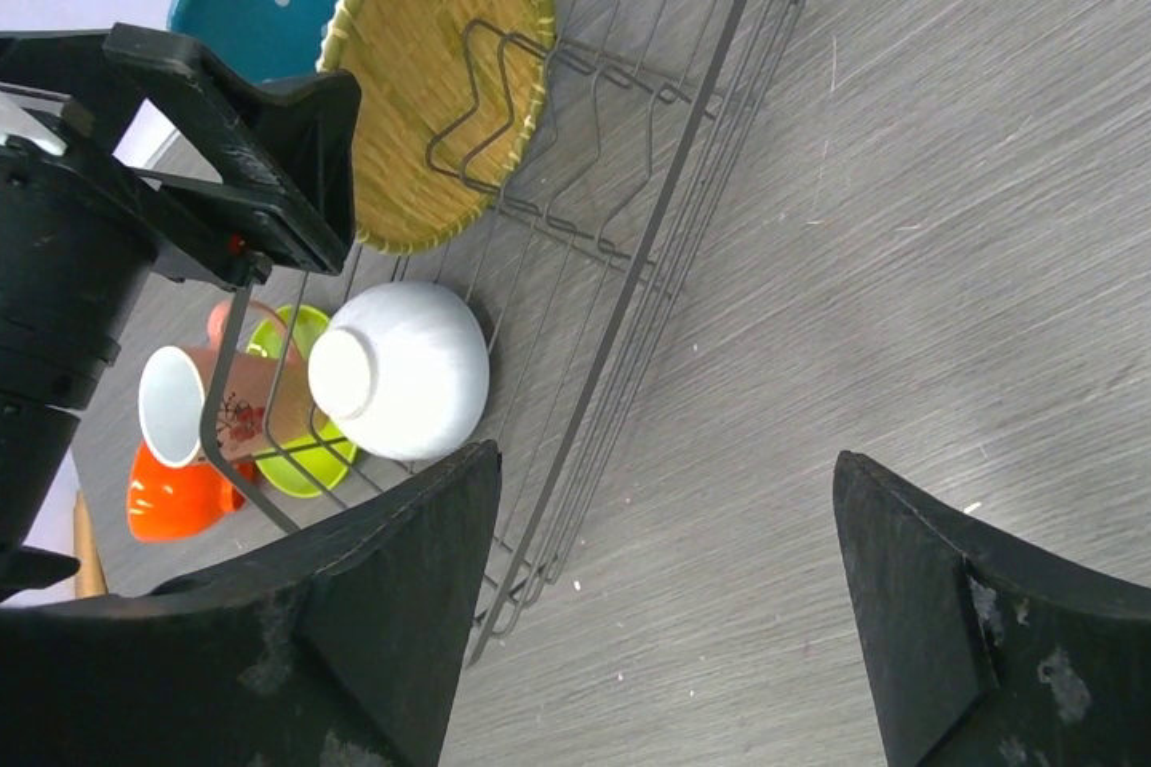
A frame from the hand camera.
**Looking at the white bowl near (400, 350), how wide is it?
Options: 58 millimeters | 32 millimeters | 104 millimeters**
104 millimeters

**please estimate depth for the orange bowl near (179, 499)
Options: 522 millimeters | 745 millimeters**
522 millimeters

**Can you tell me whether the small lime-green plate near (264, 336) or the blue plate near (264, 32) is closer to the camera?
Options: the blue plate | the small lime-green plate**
the blue plate

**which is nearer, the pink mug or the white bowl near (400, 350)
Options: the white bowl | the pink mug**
the white bowl

